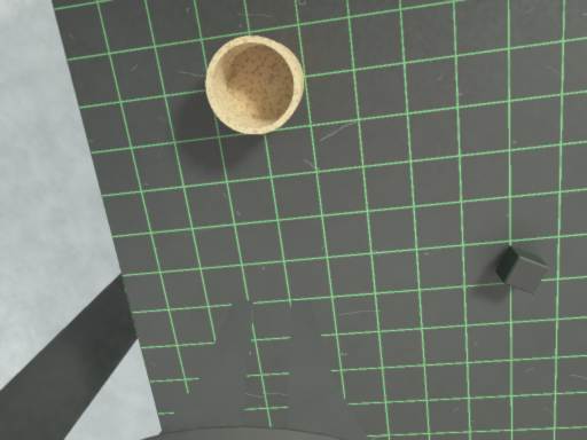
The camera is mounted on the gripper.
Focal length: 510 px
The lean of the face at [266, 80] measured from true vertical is 90°.
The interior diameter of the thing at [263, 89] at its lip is 5 cm.
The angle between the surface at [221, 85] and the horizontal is 88°.
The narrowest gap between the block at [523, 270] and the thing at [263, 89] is 17 cm.
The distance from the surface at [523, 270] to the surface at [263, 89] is 21 cm.
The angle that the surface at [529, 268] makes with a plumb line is 89°.
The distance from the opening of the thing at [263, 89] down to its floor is 4 cm.
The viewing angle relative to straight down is 19°.
